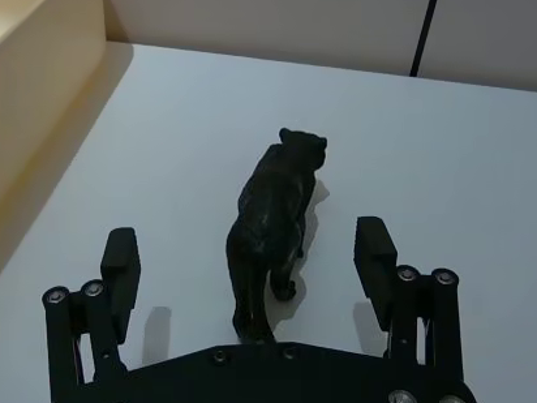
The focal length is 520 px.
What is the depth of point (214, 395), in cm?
10.5
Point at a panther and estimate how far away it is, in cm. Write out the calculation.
Position in the image: (269, 209)
Edges: (231, 228), (303, 244)
Size in pixels = √((303 - 231)² + (244 - 228)²) = 74 px
Actual size ≈ 2.8 cm
Distance from the camera = focal length · actual size / size in pixels = 520 · 2.8 / 74 = 19.7 cm
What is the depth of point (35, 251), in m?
0.23
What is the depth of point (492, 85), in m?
0.34
